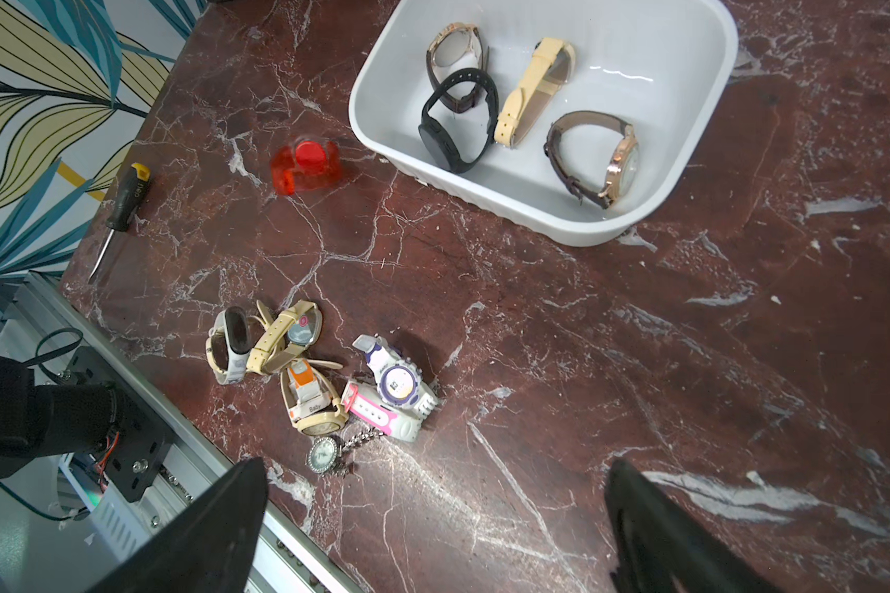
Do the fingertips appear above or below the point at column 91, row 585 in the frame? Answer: Above.
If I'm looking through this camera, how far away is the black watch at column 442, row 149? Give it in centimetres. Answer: Approximately 28.0 centimetres.
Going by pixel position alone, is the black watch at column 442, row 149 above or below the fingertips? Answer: Above.
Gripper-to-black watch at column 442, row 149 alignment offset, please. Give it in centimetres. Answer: 0.9 centimetres right; 4.8 centimetres up.
